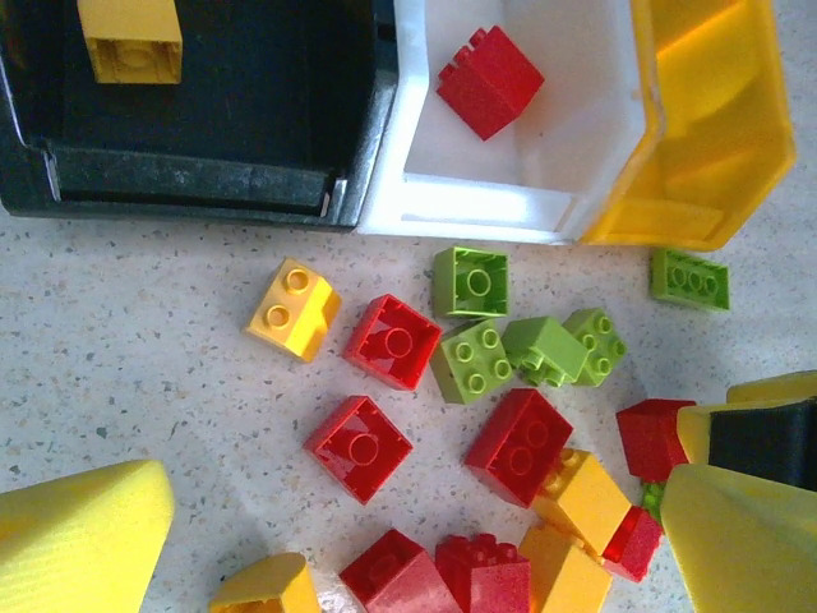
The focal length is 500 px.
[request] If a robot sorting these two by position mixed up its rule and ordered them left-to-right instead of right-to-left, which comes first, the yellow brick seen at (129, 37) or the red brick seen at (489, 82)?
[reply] The yellow brick.
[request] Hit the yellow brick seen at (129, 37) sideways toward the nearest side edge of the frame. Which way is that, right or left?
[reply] Left.
